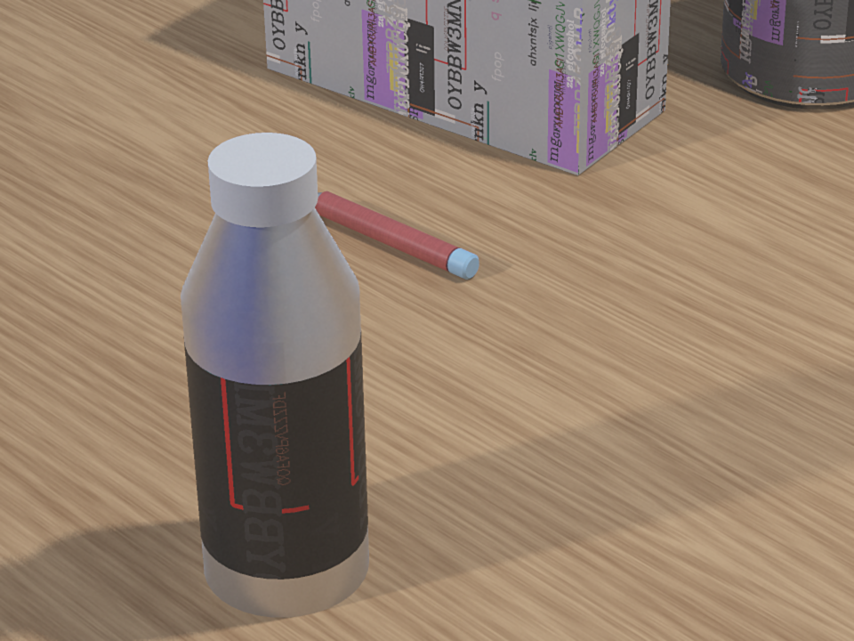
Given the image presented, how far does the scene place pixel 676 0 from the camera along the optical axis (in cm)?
106.2

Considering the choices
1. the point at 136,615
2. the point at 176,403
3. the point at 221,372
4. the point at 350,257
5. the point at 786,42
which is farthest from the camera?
the point at 786,42

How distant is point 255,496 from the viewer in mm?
690

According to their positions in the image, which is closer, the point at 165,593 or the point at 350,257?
the point at 165,593

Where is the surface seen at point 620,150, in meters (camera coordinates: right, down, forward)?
(0.078, -0.068, 0.949)

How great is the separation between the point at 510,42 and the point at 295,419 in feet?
0.95

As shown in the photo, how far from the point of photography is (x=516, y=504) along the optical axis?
760 millimetres

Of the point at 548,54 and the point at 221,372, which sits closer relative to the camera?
the point at 221,372

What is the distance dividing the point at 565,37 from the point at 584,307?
11.4 cm

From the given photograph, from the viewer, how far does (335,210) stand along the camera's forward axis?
89.9 cm

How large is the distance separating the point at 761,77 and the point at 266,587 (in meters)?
0.37

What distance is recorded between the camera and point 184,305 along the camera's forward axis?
67.4cm

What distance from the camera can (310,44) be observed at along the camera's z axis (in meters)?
0.99

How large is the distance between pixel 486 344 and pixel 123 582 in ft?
0.56

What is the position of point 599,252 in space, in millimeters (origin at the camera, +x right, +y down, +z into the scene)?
(64, -25, 885)

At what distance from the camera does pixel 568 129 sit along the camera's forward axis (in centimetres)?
92.3

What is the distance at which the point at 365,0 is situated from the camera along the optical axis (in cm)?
95.8

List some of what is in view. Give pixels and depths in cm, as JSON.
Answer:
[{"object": "pen", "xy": [398, 235], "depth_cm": 88.2}]
